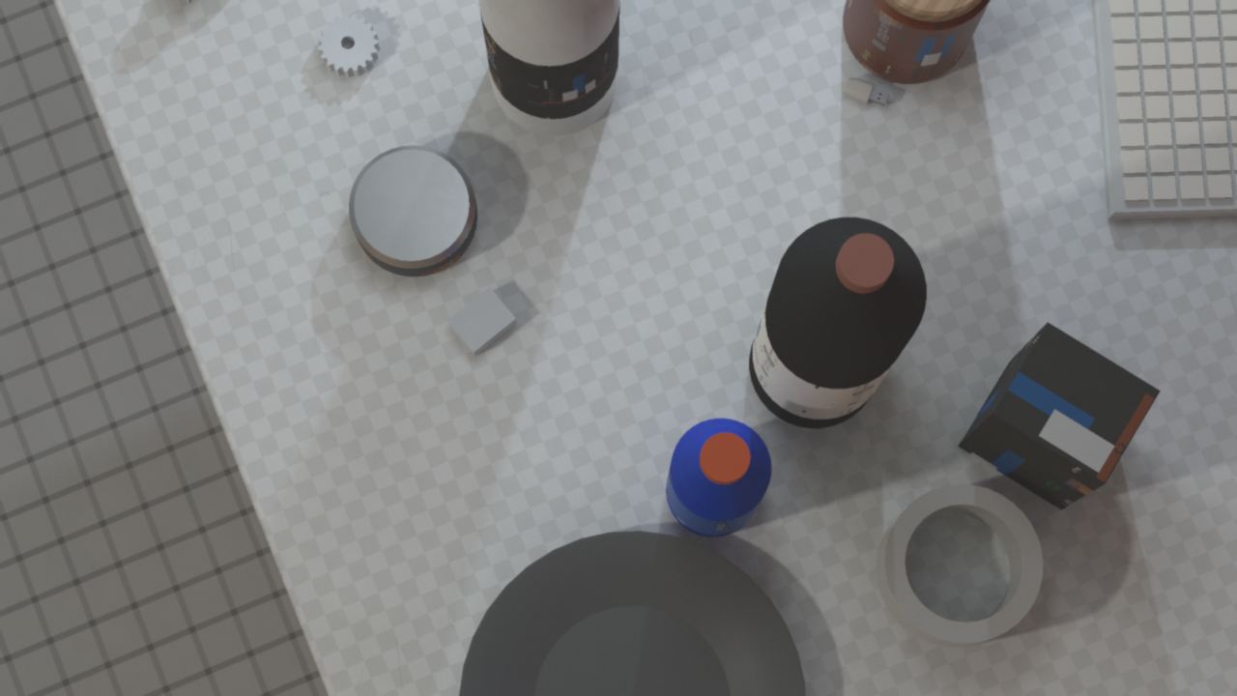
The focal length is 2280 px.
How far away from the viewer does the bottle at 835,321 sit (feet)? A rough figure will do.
4
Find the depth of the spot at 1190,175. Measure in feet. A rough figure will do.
5
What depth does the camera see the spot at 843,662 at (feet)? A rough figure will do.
5
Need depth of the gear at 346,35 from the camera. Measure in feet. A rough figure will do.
5
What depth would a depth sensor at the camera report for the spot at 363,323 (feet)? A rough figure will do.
5
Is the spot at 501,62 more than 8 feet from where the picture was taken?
No.
